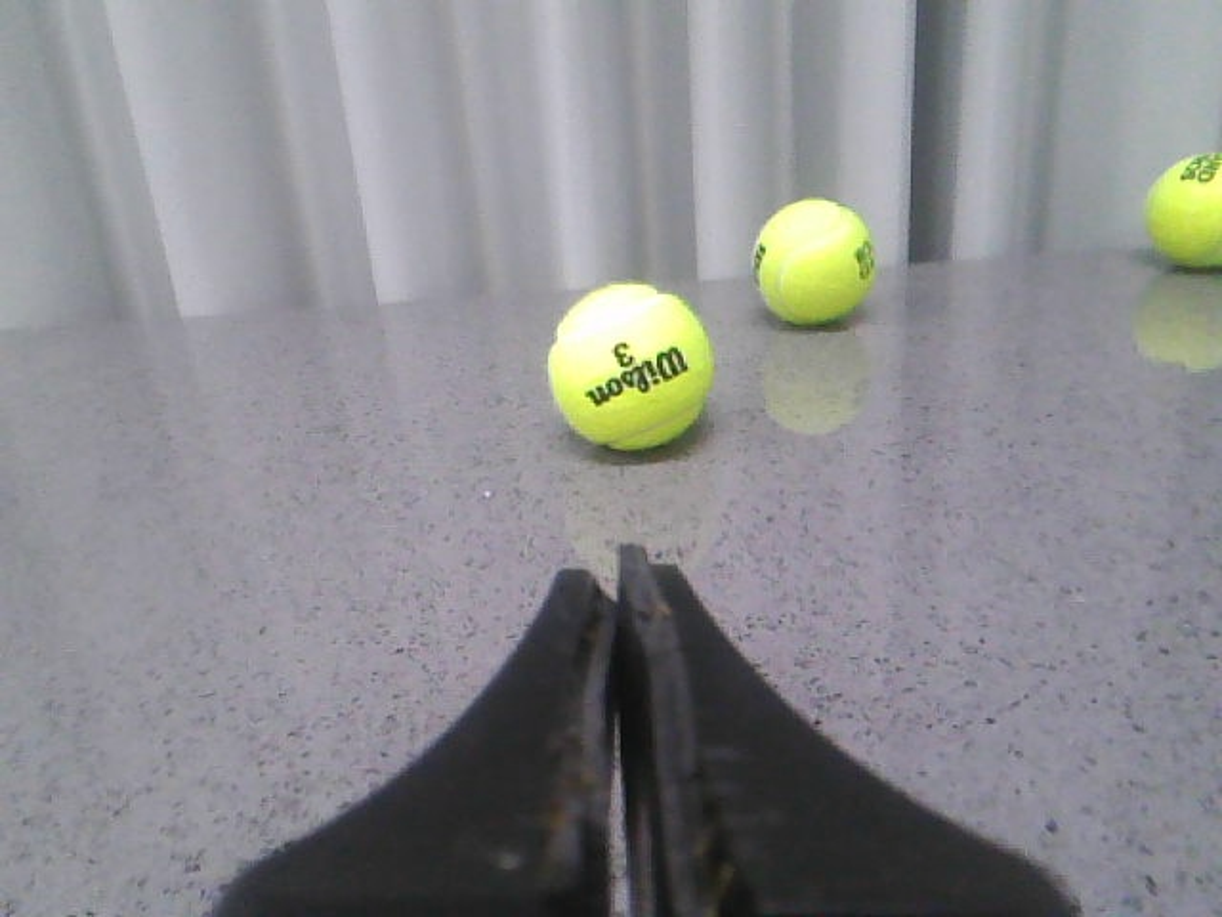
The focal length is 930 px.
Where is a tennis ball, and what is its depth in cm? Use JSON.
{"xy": [631, 362], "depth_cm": 36.5}
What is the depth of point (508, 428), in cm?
43.7
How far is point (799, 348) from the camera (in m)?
0.505
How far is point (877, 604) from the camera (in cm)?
27.8
